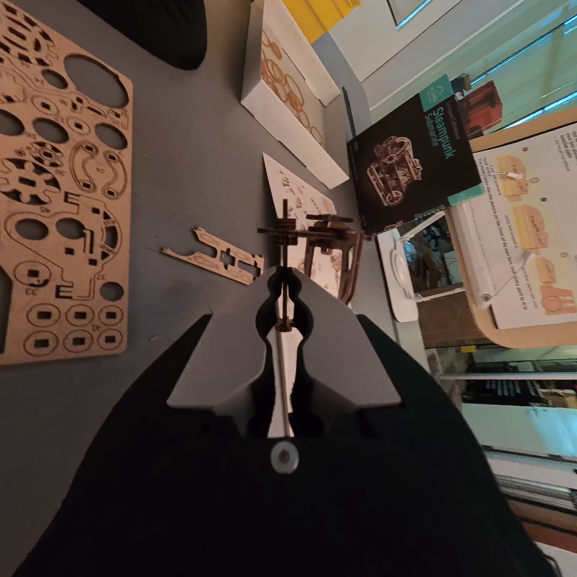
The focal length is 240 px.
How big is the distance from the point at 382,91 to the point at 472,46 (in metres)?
0.862

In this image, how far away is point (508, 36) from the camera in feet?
7.829

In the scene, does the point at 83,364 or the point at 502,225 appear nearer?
the point at 83,364

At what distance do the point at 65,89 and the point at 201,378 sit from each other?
179mm

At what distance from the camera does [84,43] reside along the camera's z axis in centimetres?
14.9

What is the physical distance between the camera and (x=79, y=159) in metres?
0.130

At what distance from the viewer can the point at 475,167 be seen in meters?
0.325

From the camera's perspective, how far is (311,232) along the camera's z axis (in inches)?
4.98

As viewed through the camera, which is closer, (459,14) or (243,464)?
(243,464)

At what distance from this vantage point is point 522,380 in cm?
397.6

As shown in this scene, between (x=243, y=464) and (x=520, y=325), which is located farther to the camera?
(x=520, y=325)

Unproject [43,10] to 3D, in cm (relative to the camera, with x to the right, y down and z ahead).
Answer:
(-13.8, -15.6, 13.6)

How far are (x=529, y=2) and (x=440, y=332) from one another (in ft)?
10.051

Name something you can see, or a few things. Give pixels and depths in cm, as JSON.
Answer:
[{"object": "table", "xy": [187, 156], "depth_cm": 18.7}, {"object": "wooden model", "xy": [315, 240], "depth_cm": 13.1}]

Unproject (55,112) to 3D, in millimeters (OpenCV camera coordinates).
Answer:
(-122, -93, 127)

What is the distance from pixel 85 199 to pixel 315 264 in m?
0.192

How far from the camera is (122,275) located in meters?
0.132

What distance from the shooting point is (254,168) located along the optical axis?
0.246m
